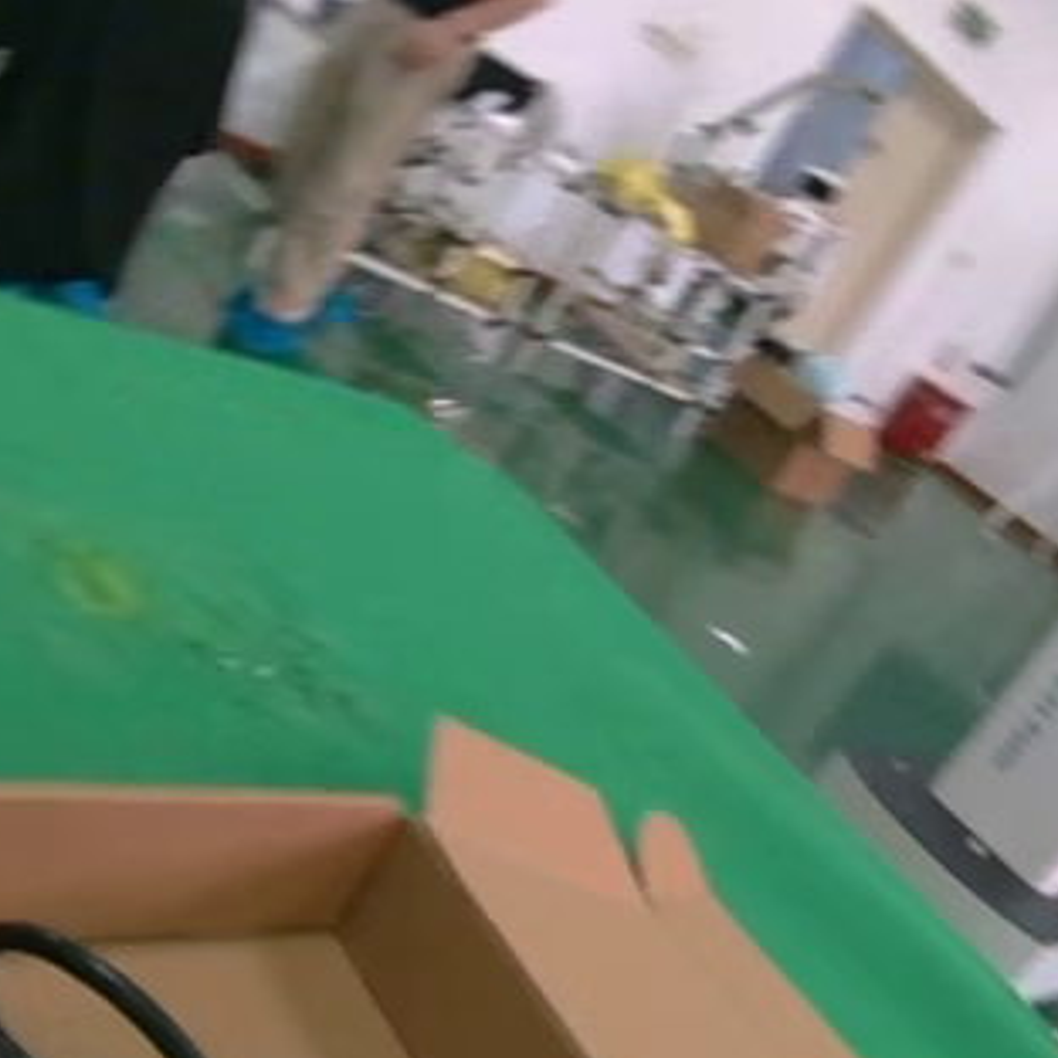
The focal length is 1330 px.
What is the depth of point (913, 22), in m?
5.910
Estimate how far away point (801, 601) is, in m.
4.275
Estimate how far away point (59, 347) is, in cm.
73.6
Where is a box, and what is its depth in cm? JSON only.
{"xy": [801, 449], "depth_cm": 547.4}
